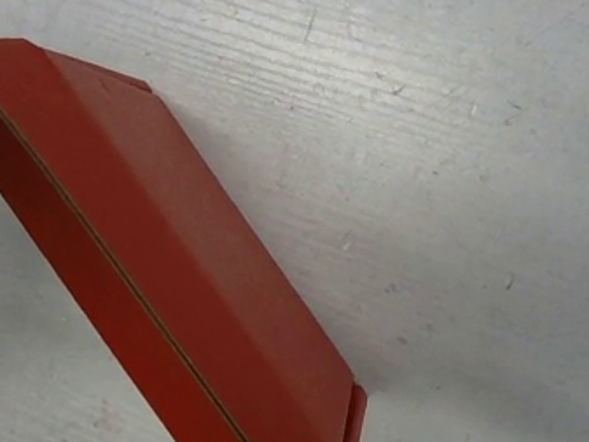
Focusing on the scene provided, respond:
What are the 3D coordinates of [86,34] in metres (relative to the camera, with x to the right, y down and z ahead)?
(-0.067, -0.060, 0.225)

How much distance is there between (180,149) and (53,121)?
6.1 centimetres

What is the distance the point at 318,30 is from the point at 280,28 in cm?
1.2

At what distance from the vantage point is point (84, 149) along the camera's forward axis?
14.2 cm

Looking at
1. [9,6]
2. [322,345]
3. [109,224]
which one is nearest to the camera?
[109,224]

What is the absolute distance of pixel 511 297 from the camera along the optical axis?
0.212 metres

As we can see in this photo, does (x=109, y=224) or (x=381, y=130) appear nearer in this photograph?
(x=109, y=224)

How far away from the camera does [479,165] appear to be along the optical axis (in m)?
0.209

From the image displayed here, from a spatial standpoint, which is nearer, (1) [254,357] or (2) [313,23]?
(1) [254,357]

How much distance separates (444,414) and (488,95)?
4.01 inches

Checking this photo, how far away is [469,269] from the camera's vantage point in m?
0.213

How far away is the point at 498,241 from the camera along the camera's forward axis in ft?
0.691

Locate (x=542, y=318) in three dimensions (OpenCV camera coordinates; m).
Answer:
(0.077, 0.031, 0.211)

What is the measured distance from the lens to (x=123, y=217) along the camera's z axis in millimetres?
136

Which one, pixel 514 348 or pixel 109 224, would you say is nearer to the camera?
pixel 109 224

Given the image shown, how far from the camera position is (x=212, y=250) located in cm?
15.9

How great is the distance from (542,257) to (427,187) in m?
0.042

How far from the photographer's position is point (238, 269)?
0.554ft

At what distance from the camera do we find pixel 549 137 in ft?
0.673

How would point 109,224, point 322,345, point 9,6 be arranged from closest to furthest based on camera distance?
point 109,224 < point 322,345 < point 9,6

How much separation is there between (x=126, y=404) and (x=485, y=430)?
0.120 metres

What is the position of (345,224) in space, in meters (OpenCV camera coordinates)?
(0.016, 0.001, 0.218)

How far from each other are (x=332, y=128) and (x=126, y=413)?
0.119m
